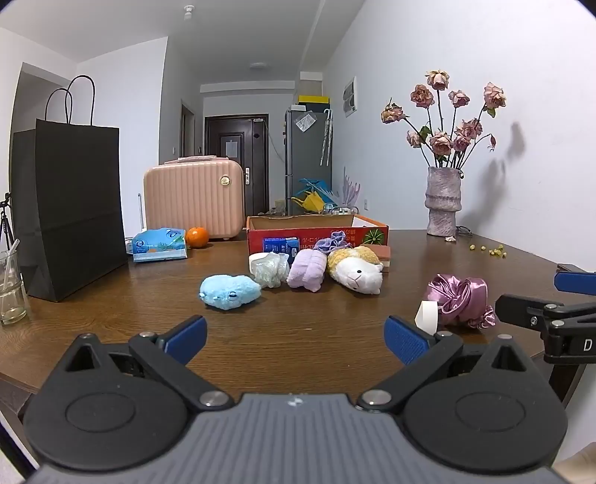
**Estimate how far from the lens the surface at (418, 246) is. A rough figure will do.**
About 29 inches

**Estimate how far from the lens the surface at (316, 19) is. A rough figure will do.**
About 84 inches

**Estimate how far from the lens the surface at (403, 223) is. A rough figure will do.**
About 63 inches

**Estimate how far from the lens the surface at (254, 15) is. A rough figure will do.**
About 82 inches

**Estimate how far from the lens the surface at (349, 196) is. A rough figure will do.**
About 106 inches

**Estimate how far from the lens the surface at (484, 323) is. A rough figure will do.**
About 11 inches

